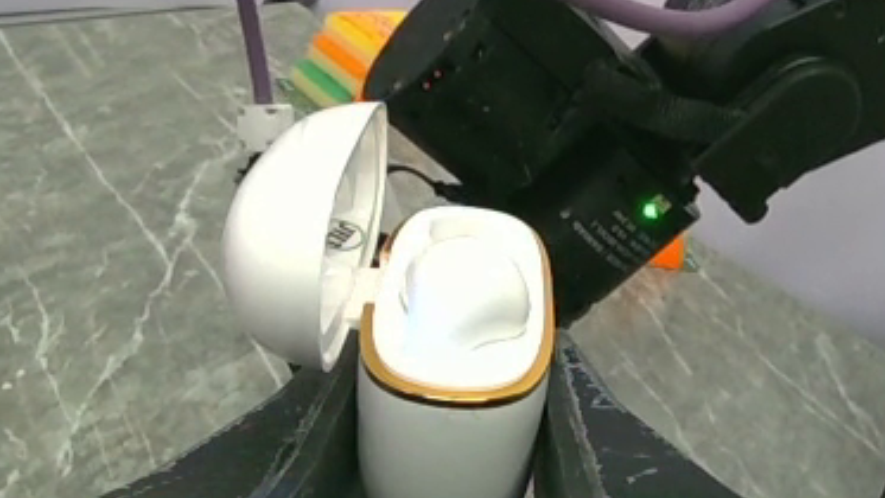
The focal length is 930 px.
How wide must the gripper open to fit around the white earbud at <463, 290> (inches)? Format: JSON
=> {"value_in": 0.6}
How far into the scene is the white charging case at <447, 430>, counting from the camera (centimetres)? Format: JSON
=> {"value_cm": 11.3}
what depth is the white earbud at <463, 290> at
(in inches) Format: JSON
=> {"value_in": 4.7}
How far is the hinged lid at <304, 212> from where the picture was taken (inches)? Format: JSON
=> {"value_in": 4.8}
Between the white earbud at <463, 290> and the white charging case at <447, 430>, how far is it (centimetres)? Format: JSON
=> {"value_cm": 1.8}
